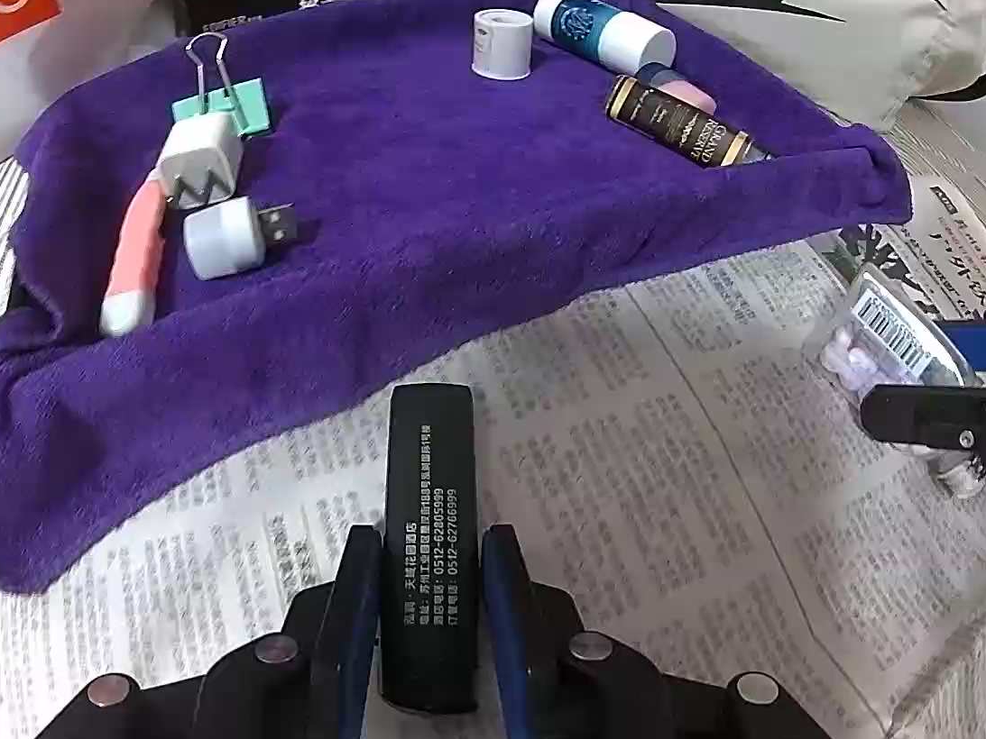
Which is closer to where the photo was taken from, the black bar at (428, 534) or the dark tube at (688, 124)?
[A] the dark tube
[B] the black bar

B

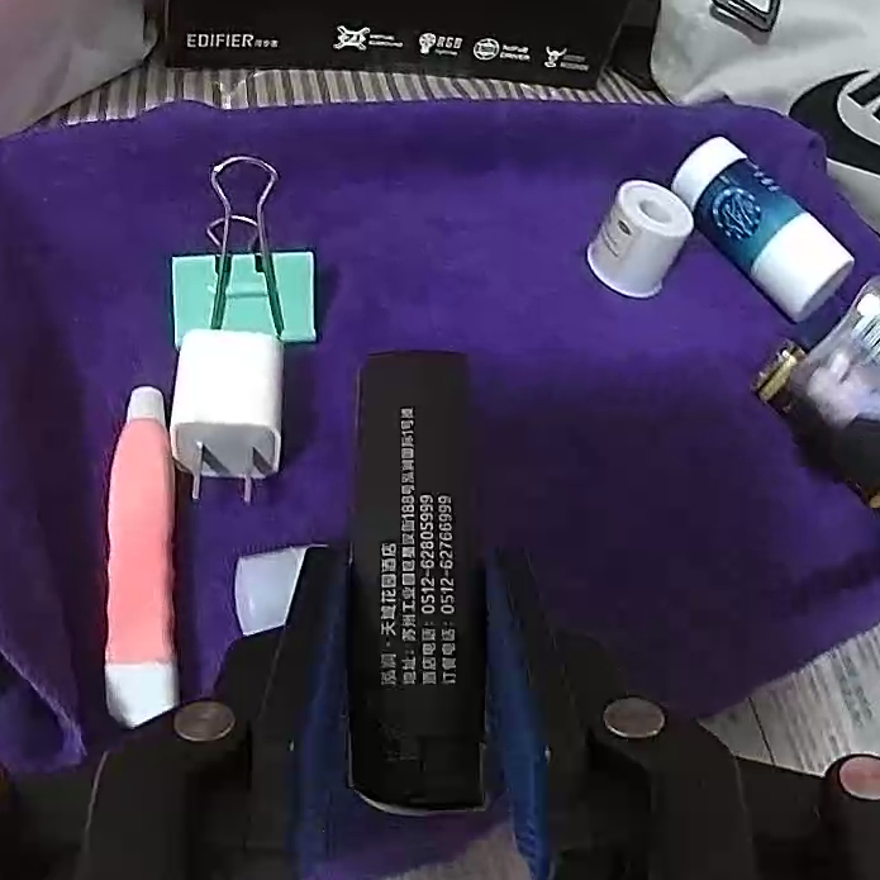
Which is closer to where the photo was taken from, the purple towel at (528, 383) or the black bar at (410, 572)?
[A] the purple towel
[B] the black bar

B

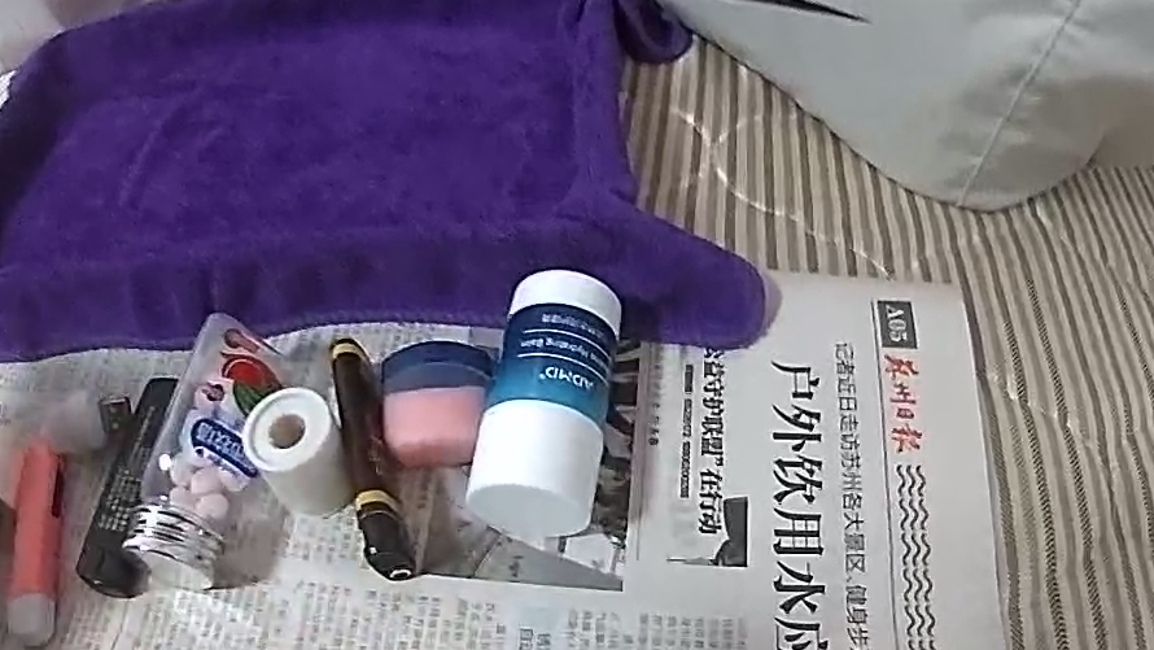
Which is closer to where the photo was taken from, the purple towel at (319, 165) or the pink jar at (436, 421)?
[A] the purple towel
[B] the pink jar

B

